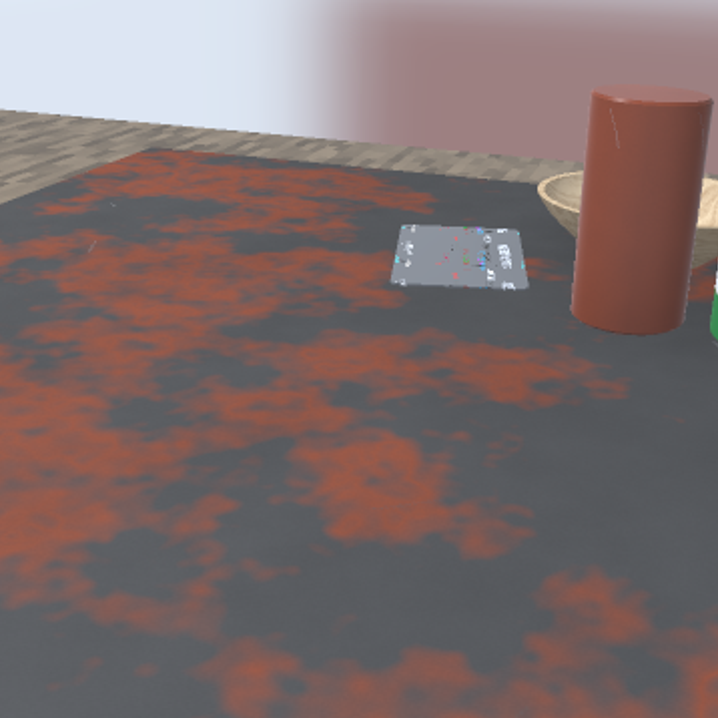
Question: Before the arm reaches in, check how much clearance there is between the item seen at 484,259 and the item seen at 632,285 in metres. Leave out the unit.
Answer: 0.023

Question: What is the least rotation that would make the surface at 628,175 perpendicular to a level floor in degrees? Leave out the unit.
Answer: 0

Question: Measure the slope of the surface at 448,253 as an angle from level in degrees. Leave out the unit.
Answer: 0

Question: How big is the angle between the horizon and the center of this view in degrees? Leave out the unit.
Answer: 23

